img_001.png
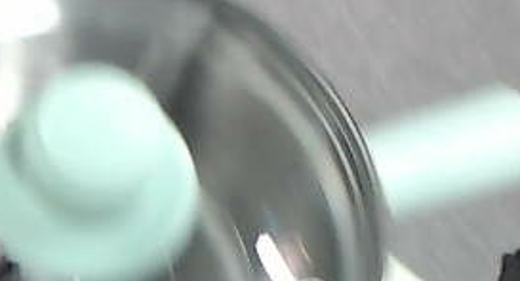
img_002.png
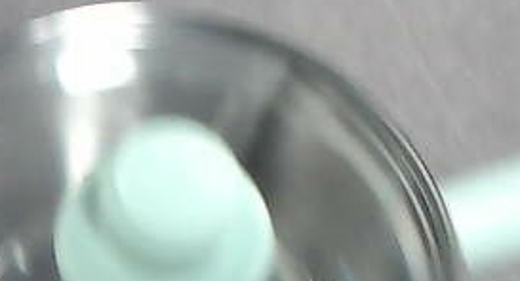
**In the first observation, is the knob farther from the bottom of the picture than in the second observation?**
Yes.

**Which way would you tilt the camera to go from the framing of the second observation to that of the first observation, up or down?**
Down.

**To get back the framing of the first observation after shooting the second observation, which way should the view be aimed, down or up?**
Down.

